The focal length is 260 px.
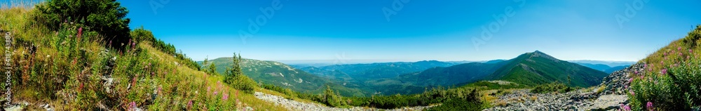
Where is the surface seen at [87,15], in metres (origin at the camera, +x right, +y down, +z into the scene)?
(-11.88, -1.82, 11.84)

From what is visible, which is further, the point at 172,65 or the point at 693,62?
the point at 172,65

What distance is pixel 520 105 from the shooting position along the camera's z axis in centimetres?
1978

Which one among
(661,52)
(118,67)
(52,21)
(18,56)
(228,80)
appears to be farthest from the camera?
(228,80)

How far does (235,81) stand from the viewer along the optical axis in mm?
25734

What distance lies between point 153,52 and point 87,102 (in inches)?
530

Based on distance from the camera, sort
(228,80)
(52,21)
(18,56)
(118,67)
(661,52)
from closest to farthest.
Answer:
1. (18,56)
2. (118,67)
3. (52,21)
4. (661,52)
5. (228,80)

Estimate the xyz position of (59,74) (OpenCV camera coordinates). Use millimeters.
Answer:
(-6388, 407, 5742)

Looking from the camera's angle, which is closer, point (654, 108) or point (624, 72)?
point (654, 108)

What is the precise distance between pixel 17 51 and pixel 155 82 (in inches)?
105

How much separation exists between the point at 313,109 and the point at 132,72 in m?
19.6

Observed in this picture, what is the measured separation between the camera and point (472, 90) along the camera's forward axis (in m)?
40.8

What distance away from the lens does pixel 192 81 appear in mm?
8648

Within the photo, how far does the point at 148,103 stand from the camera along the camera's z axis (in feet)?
21.7

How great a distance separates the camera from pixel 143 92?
20.7 ft

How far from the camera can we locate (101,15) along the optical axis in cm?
1173

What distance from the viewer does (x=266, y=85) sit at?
147 ft

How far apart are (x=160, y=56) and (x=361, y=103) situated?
2874 centimetres

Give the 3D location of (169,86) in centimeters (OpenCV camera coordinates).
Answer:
(-502, 85, 728)

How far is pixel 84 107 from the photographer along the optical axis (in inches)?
199

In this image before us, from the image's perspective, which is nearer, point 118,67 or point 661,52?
point 118,67

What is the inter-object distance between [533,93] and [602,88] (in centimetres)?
2920

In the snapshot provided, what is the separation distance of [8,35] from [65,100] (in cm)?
327
